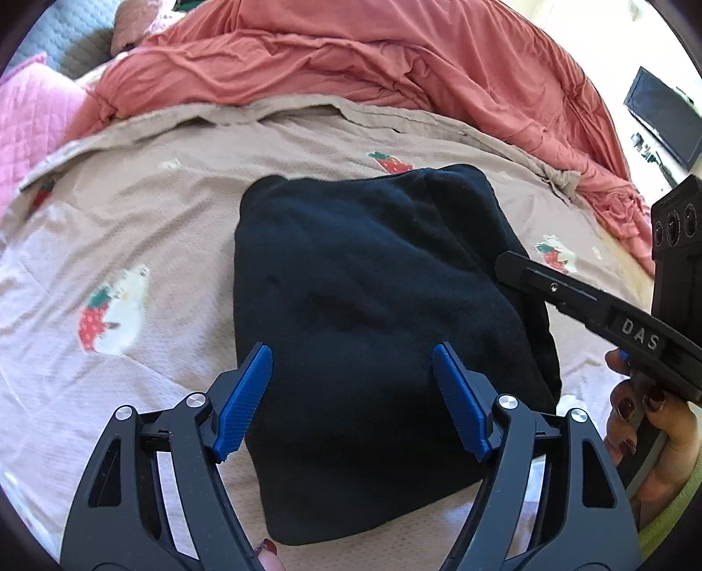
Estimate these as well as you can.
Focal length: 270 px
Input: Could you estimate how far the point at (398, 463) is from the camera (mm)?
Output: about 106 millimeters
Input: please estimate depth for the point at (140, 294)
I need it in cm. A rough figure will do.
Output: about 19 centimeters
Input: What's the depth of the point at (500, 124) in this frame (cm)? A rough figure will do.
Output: about 45 centimeters
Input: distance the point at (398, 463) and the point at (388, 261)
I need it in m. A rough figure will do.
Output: about 0.11 meters
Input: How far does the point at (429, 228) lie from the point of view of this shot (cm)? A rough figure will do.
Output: about 16 centimeters
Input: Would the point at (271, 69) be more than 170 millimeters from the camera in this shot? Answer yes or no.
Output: yes
